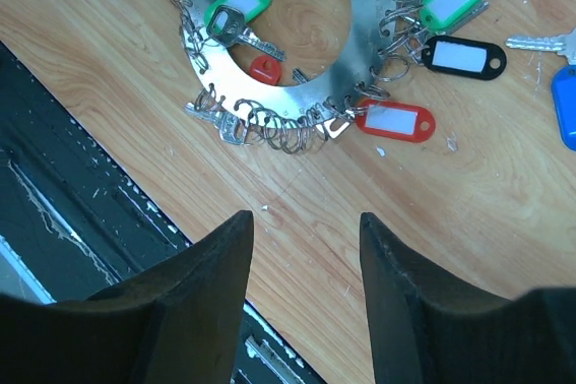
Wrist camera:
Pulling the black tag at 482,60 to centre it in the picture: is the leading edge its right or left side? Format: JSON
Answer: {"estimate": "left"}
Which direction, right or left, would a camera pan that heads toward the black tag at 482,60? Format: JSON
Answer: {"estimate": "right"}
Does moving the blue-tagged key at 574,86 to the image centre require decreasing its x-coordinate? Format: JSON
Answer: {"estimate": "yes"}
